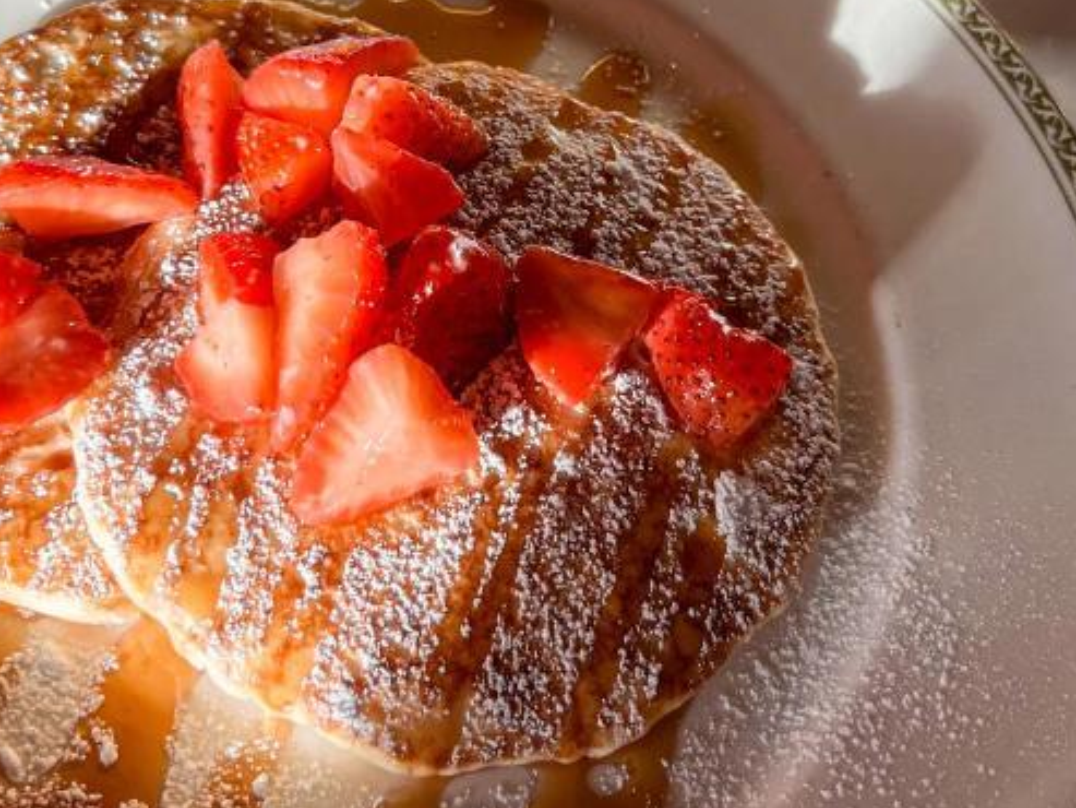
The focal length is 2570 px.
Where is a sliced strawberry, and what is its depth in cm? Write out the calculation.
Position in the image: (324, 319)
Endpoints: (287, 446), (352, 223)
Size in the image = sqrt((352 - 287)^2 + (446 - 223)^2) = 232 px
Actual size: about 3.7 cm
Depth = focal length * actual size / size in the image = 2570 * 3.7 / 232 = 41.0 cm
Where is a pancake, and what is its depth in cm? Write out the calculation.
Position in the image: (542, 512)
Endpoints: (156, 616), (817, 328)
Size in the image = sqrt((817 - 156)^2 + (616 - 328)^2) = 721 px
Actual size: about 11.5 cm
Depth = focal length * actual size / size in the image = 2570 * 11.5 / 721 = 41.0 cm
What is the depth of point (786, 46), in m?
0.460
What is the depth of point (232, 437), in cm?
41.6
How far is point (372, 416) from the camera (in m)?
0.398
